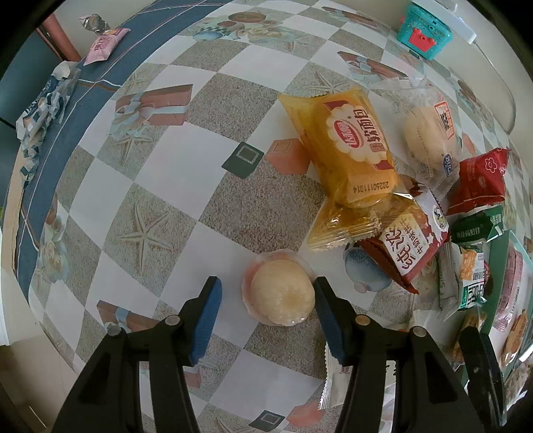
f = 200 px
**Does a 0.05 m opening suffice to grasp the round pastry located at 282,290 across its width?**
yes

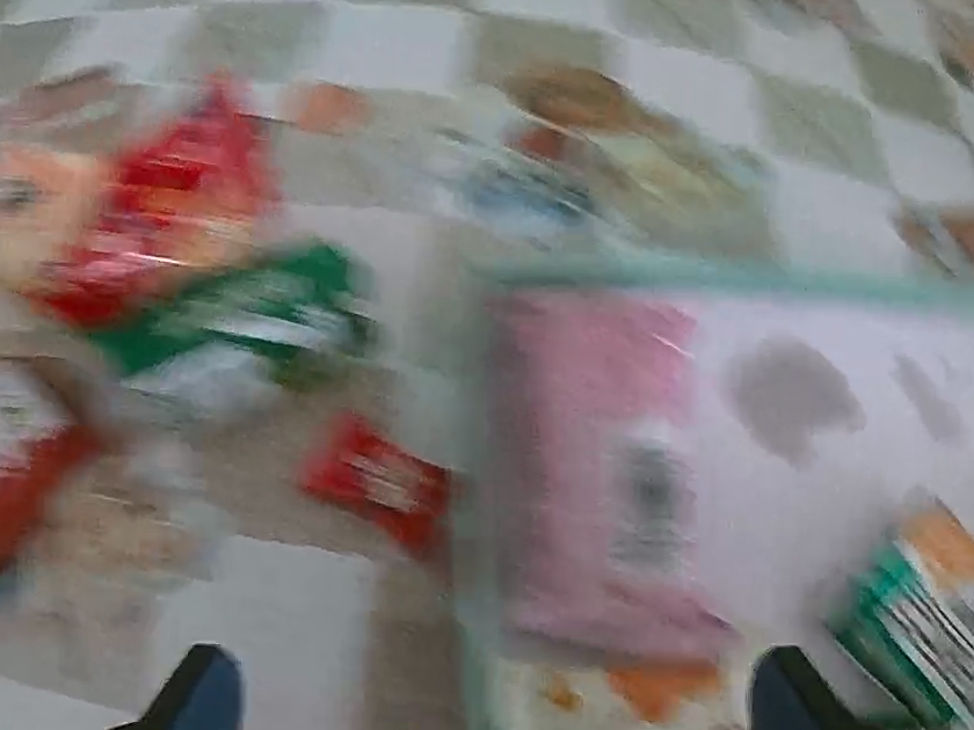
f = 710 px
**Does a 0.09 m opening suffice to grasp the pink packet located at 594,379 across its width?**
yes

